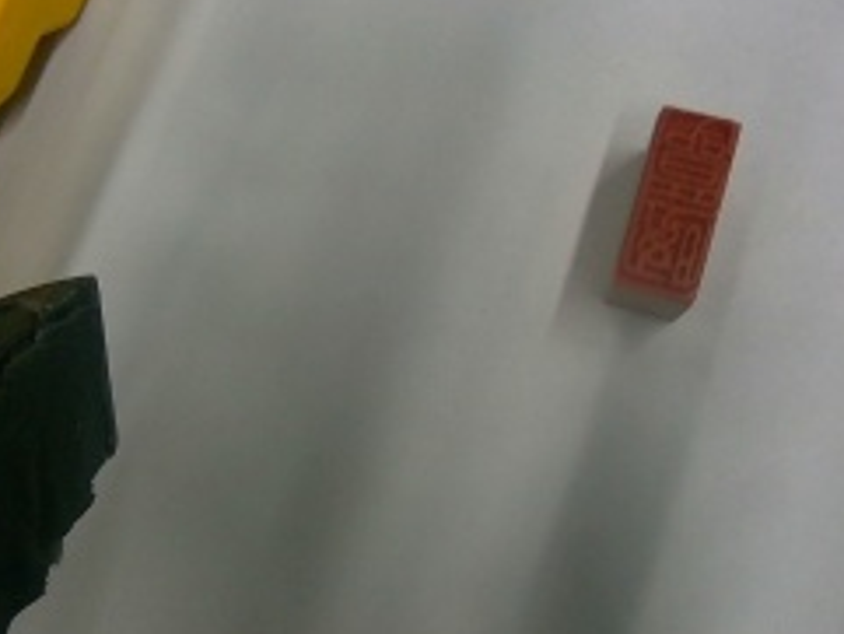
The object referred to as the small red embossed block located at column 695, row 145 is roughly 4cm long.
The photo places the small red embossed block located at column 695, row 145 at a depth of 14cm.
